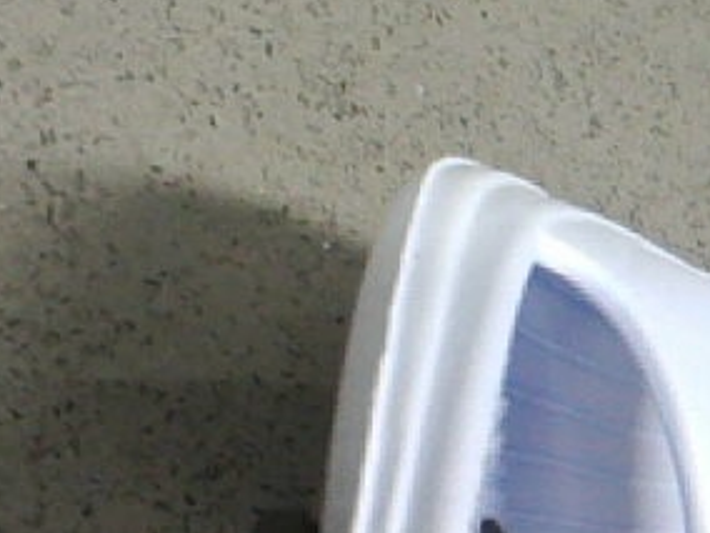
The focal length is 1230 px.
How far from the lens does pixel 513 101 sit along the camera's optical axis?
12.02 inches

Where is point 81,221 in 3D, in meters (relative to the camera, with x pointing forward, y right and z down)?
(0.213, -0.047, -0.008)

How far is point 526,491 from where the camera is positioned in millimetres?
158

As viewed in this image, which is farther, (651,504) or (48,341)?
(48,341)

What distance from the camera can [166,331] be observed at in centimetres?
21.8

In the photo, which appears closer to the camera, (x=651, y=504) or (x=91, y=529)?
(x=651, y=504)

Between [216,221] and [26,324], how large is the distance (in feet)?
0.149

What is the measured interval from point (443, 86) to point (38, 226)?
0.115 meters

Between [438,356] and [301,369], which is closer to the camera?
[438,356]

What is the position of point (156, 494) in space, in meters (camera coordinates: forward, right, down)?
(0.207, -0.033, 0.038)

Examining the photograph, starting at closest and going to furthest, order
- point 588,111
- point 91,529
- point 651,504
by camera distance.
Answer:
point 651,504 → point 91,529 → point 588,111

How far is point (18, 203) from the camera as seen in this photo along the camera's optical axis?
8.14 inches

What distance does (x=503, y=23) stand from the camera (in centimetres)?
31.3

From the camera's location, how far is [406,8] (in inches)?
11.36

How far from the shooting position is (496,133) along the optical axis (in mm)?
297

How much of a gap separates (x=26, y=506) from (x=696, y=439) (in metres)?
0.107

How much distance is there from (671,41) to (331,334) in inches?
6.99

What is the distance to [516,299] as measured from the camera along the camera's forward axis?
0.392 ft

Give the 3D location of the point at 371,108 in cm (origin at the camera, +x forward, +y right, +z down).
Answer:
(27.1, 0.4, -3.5)

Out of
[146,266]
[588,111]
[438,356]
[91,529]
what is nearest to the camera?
[438,356]

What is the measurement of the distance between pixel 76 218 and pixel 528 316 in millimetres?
96

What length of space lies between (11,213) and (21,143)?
0.043ft

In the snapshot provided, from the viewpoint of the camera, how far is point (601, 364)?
154 mm
